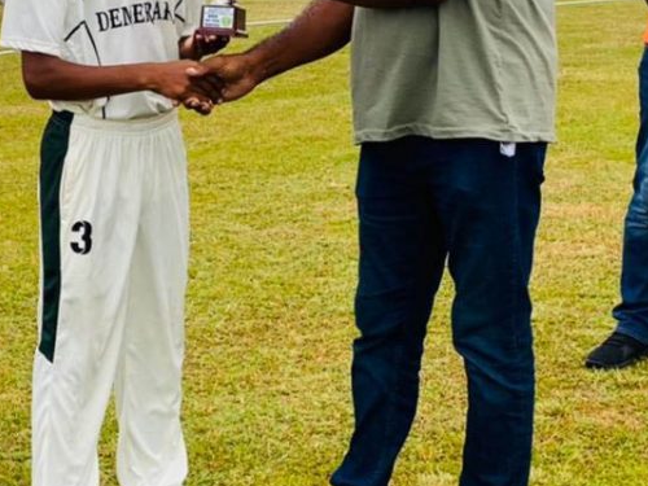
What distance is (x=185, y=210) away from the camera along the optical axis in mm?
3371

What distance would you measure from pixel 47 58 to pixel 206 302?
2731mm

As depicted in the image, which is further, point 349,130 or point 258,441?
point 349,130

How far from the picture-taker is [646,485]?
3852 millimetres

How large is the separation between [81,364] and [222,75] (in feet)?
2.62

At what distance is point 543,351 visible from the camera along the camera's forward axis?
199 inches

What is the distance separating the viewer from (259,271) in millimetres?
6075

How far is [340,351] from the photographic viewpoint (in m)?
5.01

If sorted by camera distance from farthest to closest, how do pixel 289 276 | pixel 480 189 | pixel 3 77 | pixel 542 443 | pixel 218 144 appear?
pixel 3 77
pixel 218 144
pixel 289 276
pixel 542 443
pixel 480 189

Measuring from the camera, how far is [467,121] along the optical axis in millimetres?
2956

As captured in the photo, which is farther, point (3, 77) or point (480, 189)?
point (3, 77)

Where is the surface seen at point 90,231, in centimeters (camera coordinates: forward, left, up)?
(309, 57, 3)

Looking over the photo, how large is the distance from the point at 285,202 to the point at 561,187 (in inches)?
67.3

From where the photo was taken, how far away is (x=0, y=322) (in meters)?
5.36

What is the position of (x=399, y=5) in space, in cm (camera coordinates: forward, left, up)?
(290, -17, 54)

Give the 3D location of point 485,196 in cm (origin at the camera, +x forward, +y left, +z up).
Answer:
(302, -38, 11)

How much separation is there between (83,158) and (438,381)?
2.06 m

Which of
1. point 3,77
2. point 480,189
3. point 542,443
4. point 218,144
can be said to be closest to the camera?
point 480,189

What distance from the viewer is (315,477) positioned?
156 inches

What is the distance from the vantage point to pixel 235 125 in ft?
34.1

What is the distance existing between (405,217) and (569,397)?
64.3 inches

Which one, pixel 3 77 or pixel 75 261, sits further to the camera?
pixel 3 77

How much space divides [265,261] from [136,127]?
318cm
